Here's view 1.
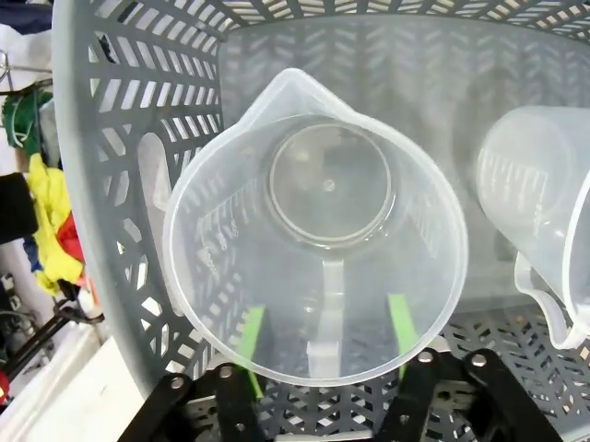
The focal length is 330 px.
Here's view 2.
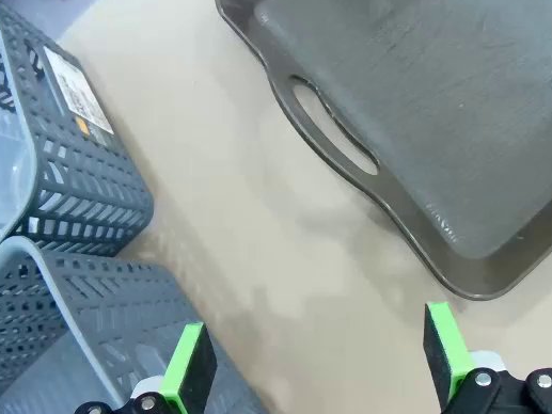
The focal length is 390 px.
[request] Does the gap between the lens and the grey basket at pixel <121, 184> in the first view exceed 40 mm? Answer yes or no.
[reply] Yes
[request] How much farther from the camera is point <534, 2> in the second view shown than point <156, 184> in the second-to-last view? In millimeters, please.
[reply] 88
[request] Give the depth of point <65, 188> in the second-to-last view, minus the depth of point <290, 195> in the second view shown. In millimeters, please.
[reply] 783
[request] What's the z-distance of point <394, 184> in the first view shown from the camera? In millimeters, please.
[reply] 195
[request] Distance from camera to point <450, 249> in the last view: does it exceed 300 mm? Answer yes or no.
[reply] No
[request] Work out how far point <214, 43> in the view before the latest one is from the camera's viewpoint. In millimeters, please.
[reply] 174
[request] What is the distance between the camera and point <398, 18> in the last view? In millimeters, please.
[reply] 245
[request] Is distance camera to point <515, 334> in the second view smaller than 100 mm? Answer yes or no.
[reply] No
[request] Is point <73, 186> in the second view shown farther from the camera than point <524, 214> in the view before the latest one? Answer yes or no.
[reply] Yes
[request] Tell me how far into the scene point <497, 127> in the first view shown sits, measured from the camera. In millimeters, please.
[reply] 168
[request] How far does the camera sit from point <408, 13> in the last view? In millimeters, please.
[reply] 244
